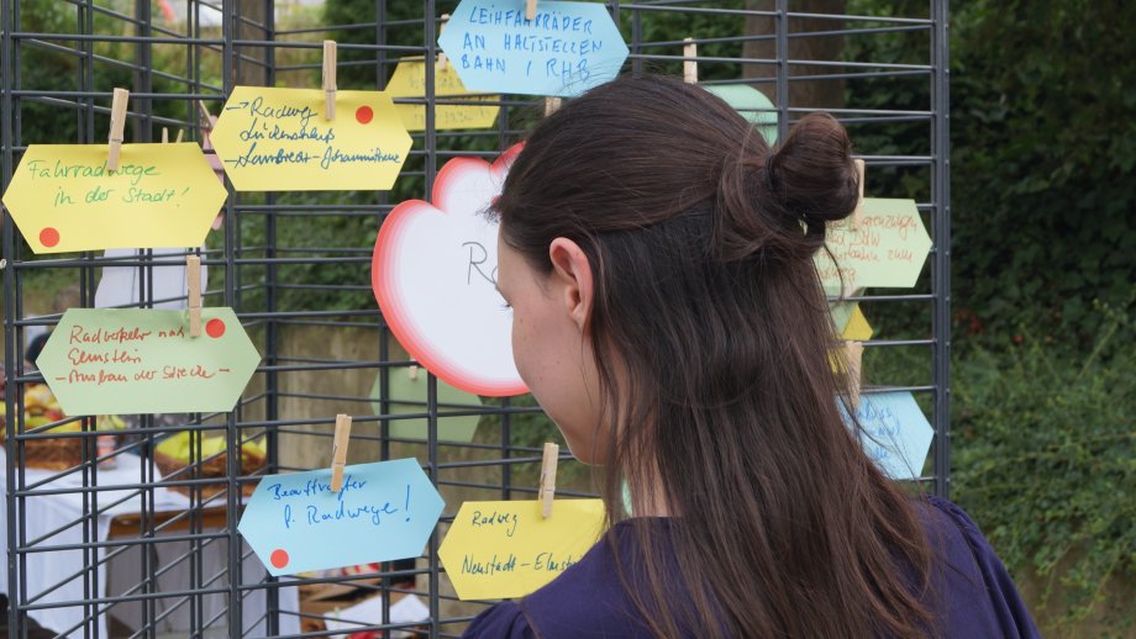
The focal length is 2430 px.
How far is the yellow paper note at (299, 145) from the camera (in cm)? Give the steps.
Opposite edges: (210, 138), (412, 138)
Physical size ≈ 19.3 cm
Size in the image = 412 - 210 = 202 px
Distance from the camera = focal length · physical size / size in the image = 2430 · 19.3 / 202 = 232.2 cm
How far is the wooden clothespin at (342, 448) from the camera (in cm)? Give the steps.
Opposite edges: (344, 413), (336, 493)
Physical size ≈ 7.7 cm
Size in the image = √((344 - 336)² + (493 - 413)²) = 80 px
Distance from the camera = focal length · physical size / size in the image = 2430 · 7.7 / 80 = 233.9 cm
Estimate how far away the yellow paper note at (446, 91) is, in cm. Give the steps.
Opposite edges: (391, 96), (499, 96)
Physical size ≈ 14.1 cm
Size in the image = 499 - 391 = 108 px
Distance from the camera = focal length · physical size / size in the image = 2430 · 14.1 / 108 = 317.2 cm
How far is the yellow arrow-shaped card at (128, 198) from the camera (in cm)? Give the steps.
Opposite edges: (2, 199), (227, 197)
Physical size ≈ 21.1 cm
Size in the image = √((227 - 2)² + (199 - 197)²) = 225 px
Distance from the camera = focal length · physical size / size in the image = 2430 · 21.1 / 225 = 227.9 cm
